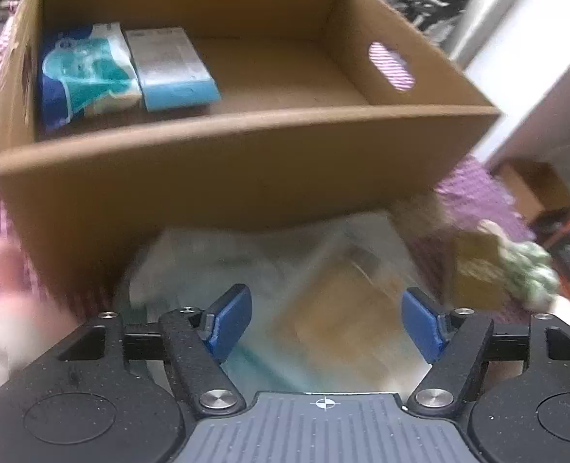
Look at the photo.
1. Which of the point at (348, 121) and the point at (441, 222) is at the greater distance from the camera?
the point at (441, 222)
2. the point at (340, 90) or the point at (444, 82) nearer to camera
the point at (444, 82)
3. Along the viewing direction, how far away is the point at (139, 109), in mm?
257 millimetres
